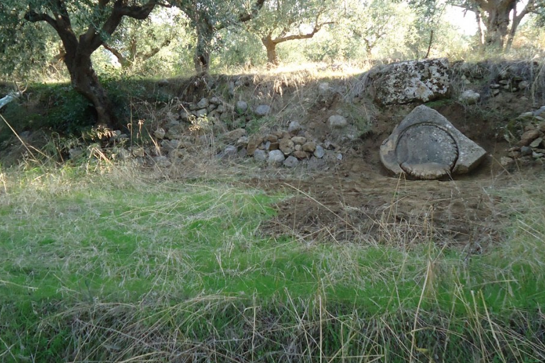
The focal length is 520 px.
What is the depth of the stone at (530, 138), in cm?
824.2
